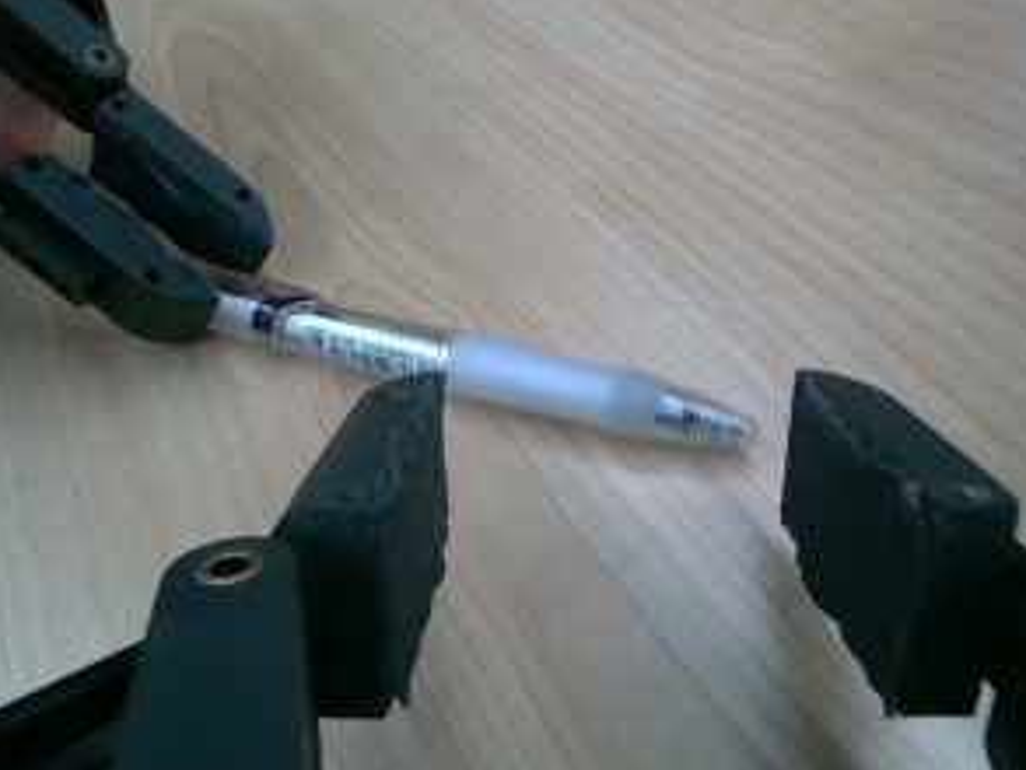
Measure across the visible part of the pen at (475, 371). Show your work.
Real span ~ 1.1 cm
Edge pixels: (469, 398), (484, 337)
Span in the image = sqrt((484 - 469)**2 + (398 - 337)**2) = 63 px
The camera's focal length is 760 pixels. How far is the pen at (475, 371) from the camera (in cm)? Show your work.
Distance = focal length * real span / span in the image = 760 * 1.1 / 63 = 13.3 cm
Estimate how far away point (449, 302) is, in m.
0.16
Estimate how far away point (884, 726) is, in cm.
10.0
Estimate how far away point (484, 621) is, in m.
0.12
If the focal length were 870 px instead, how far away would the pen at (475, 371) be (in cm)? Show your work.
Distance = focal length * real span / span in the image = 870 * 1.1 / 63 = 15.2 cm
